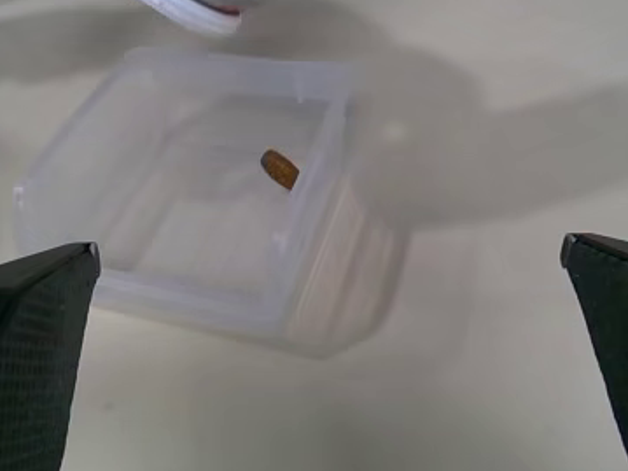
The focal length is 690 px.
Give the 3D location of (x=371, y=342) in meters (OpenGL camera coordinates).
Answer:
(0.020, -0.037, -0.244)

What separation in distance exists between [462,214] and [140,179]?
0.138 metres

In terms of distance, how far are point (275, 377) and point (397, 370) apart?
0.134ft

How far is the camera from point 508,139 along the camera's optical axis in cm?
31.0

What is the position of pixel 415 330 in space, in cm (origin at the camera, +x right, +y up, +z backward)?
(3.5, -3.3, -24.7)

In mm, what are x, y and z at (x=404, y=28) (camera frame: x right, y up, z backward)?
(48, 111, -371)

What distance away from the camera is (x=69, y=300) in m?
0.090

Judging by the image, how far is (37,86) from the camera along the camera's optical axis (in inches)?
14.10

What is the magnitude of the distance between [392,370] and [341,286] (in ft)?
0.127

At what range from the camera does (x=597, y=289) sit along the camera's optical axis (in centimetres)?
9.6

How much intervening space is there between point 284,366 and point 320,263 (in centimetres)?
4.6

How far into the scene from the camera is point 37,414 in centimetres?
7.7

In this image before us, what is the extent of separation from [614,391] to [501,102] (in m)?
0.253

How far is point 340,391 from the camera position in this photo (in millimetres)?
231

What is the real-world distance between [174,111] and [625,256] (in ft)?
0.886

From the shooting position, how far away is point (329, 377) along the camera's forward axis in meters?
0.236

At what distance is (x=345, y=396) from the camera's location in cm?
23.0

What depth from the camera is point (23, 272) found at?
8.2cm
